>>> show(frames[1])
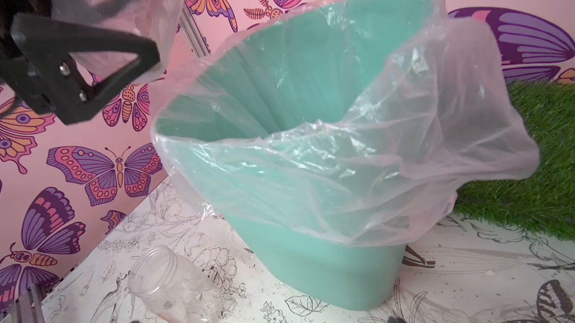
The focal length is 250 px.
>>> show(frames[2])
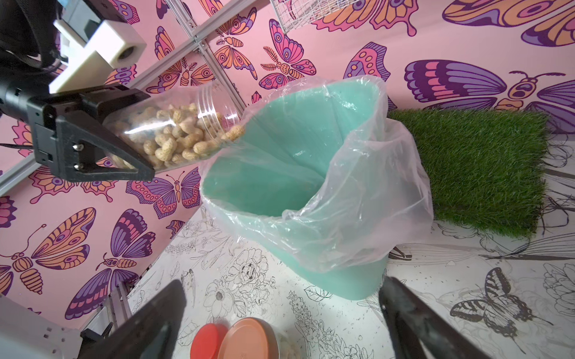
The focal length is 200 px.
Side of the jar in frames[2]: left.
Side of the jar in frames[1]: left.
